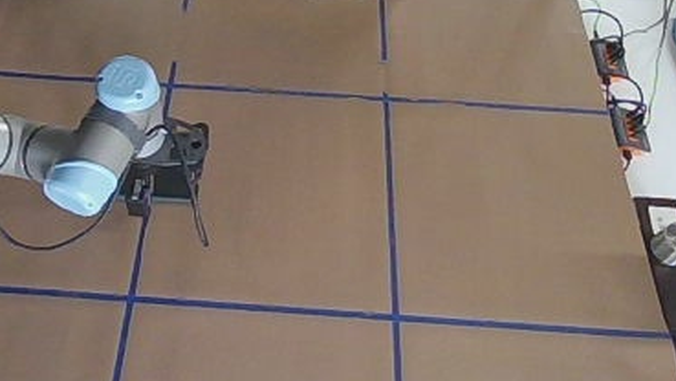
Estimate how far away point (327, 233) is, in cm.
108.7
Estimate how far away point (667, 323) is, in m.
1.005
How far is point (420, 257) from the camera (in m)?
1.061
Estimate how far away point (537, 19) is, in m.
1.351
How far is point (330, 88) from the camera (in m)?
1.249
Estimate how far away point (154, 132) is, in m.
0.902
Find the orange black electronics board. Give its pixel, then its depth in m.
(629, 119), 1.289 m
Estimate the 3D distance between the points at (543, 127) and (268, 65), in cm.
50.7
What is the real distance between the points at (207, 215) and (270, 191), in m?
0.111
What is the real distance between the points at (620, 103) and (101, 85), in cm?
101.7
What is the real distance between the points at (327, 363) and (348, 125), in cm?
41.3
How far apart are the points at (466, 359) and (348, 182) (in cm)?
32.4
